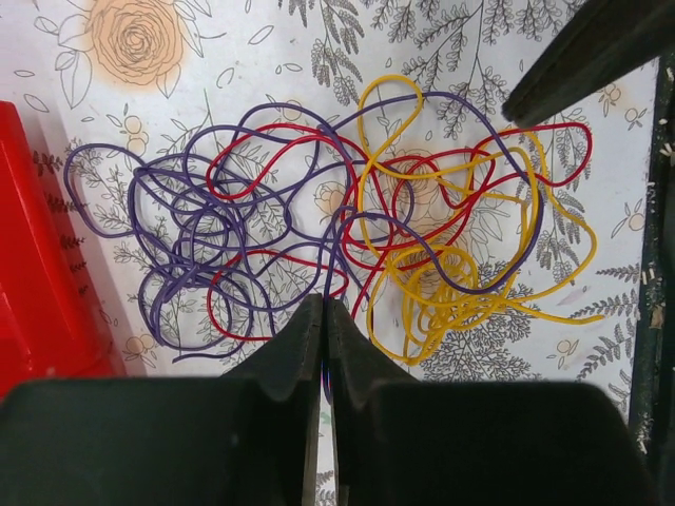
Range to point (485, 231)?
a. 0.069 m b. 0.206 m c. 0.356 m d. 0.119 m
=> b
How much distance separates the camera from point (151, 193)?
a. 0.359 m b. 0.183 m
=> b
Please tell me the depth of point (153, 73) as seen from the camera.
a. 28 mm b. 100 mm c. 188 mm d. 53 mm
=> c
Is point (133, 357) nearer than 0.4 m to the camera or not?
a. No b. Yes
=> b
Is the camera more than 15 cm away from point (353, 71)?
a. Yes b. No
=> a
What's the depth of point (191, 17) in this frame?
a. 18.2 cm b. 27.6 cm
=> a
